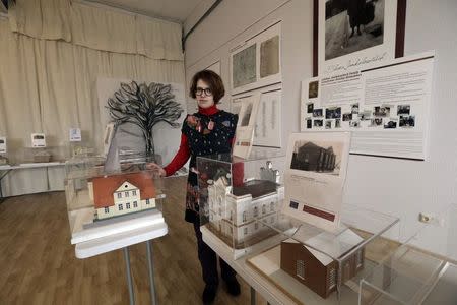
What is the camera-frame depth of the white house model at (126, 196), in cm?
96.8
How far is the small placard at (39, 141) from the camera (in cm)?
363.9
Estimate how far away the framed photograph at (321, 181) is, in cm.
67.1
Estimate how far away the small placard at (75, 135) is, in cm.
399.4
